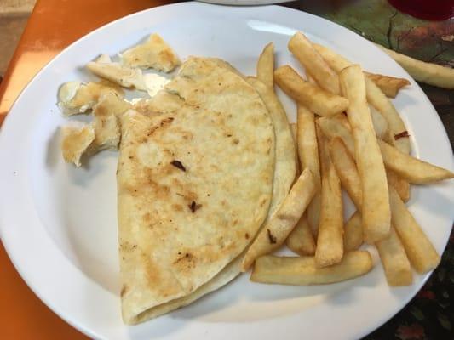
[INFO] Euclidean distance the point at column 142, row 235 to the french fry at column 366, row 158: 119 millimetres.
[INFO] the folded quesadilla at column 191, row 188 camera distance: 409 millimetres.
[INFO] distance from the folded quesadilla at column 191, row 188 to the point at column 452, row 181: 137 millimetres.
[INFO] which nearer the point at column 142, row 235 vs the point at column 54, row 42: The point at column 142, row 235.
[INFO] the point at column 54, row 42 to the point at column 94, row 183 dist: 127 millimetres.
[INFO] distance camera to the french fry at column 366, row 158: 387 millimetres.
